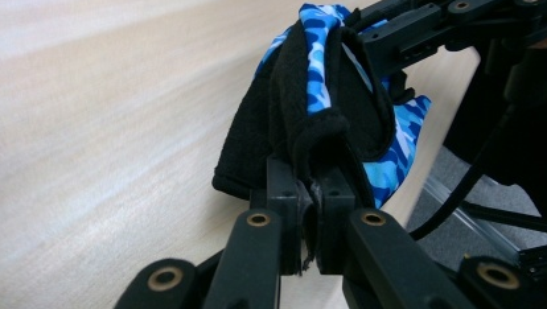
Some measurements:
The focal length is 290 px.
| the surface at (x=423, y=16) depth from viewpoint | 12 centimeters |
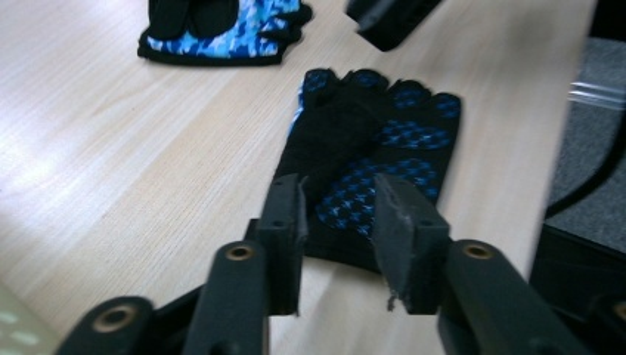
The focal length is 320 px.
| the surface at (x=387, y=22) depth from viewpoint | 16 centimeters |
